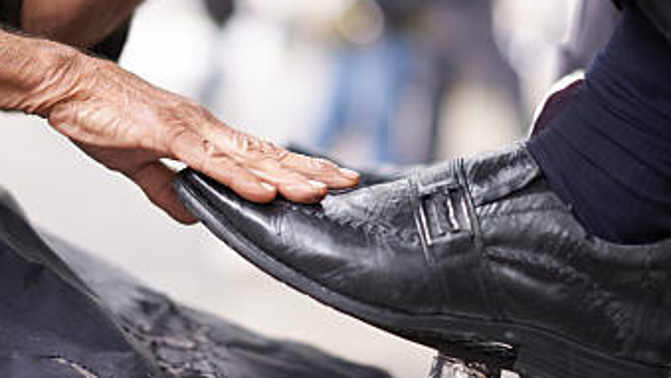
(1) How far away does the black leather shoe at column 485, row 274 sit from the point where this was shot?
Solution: around 99.4 centimetres
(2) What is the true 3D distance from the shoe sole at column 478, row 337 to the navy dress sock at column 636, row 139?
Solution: around 13.6 centimetres
